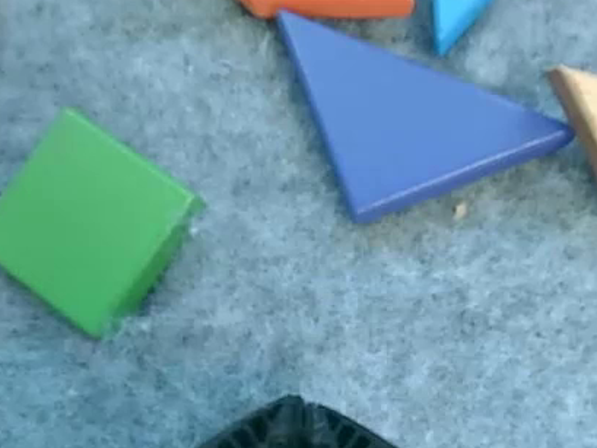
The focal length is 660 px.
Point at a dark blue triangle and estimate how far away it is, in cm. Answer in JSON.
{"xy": [410, 132], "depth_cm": 13.2}
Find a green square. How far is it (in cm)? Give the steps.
Pixel: (89, 221)
Edges: (18, 174), (158, 276)
Size in the image = √((158 - 18)² + (276 - 174)²) = 173 px
Physical size ≈ 3.6 cm
Depth = focal length × physical size / size in the image = 660 × 3.6 / 173 = 13.7 cm
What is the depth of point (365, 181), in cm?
13.2
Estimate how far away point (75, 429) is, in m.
0.14
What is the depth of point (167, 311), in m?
0.14
